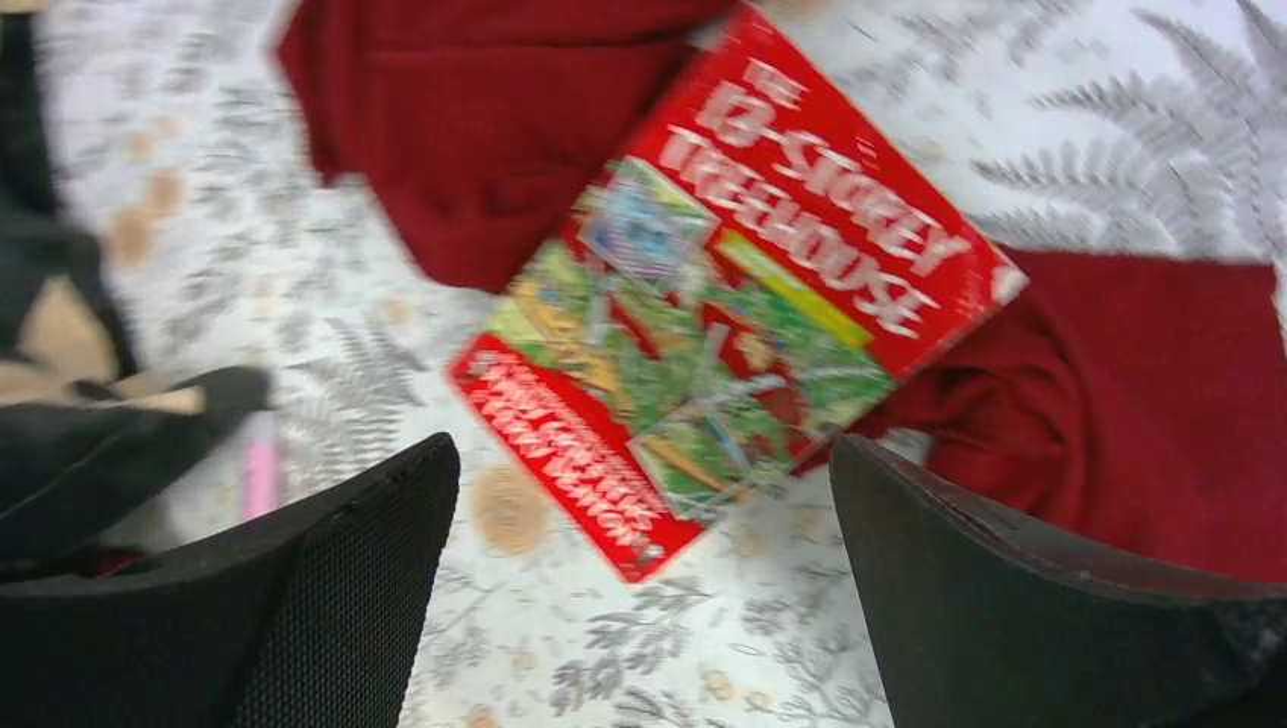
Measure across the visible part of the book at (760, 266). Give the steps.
True span ≈ 19.3 cm
Edges: (541, 484), (886, 142)
Apparent span = √((886 - 541)² + (484 - 142)²) = 486 px
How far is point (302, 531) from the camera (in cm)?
8.9
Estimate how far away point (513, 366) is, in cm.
28.5
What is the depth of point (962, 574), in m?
0.090
